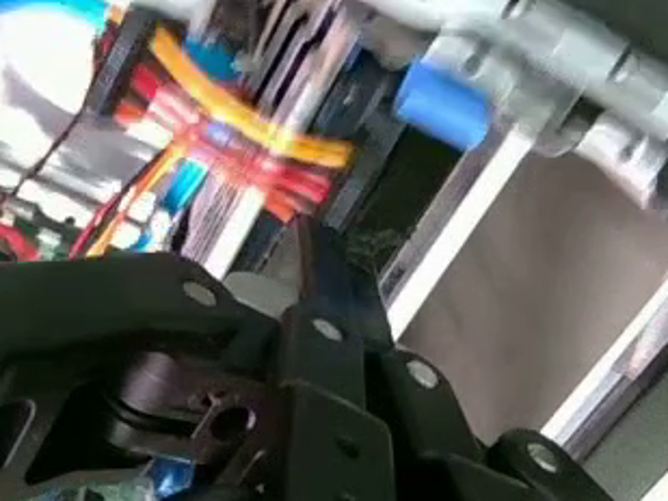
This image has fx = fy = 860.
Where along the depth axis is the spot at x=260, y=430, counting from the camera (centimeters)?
9.6 centimetres
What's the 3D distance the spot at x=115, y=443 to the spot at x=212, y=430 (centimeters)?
1.3 centimetres
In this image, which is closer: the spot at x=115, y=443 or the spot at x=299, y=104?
the spot at x=115, y=443
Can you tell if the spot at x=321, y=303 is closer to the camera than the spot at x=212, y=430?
no
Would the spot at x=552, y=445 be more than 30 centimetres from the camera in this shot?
no
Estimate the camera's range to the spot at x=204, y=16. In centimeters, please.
30.2 centimetres
